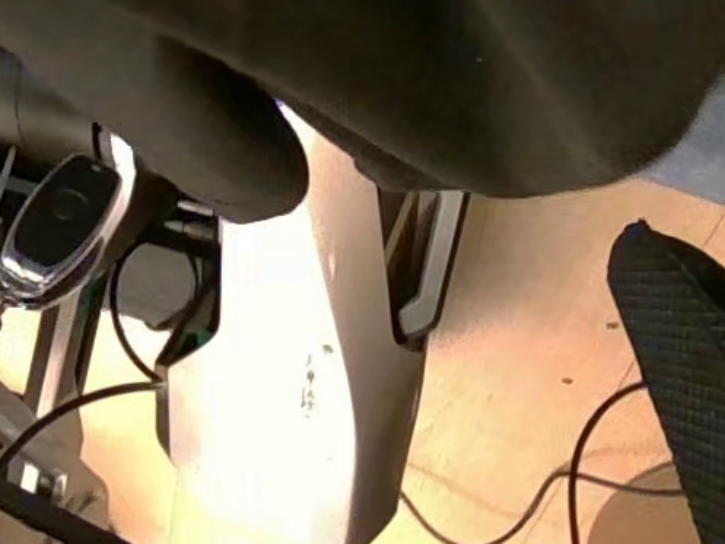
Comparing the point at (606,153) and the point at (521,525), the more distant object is the point at (521,525).
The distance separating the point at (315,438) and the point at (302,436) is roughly 1.1 cm.
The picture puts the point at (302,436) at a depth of 68.2 cm.
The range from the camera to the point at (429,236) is 69.8 cm.
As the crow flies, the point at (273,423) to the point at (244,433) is 3.1 cm.
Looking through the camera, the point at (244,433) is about 70.2 cm away.
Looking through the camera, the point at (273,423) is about 68.5 cm away.
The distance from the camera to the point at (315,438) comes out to 67.8 cm.
